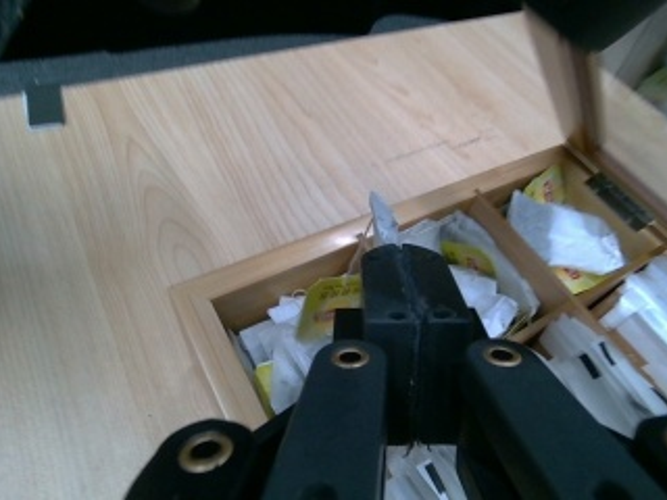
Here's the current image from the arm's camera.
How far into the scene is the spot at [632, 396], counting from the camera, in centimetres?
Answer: 16.5cm
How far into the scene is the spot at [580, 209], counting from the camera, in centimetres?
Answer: 24.5cm
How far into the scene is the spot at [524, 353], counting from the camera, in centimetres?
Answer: 7.0cm
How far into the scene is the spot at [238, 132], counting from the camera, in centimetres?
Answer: 33.5cm
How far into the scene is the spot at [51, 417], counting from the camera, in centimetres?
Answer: 21.0cm
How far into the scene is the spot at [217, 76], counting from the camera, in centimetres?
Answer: 37.0cm
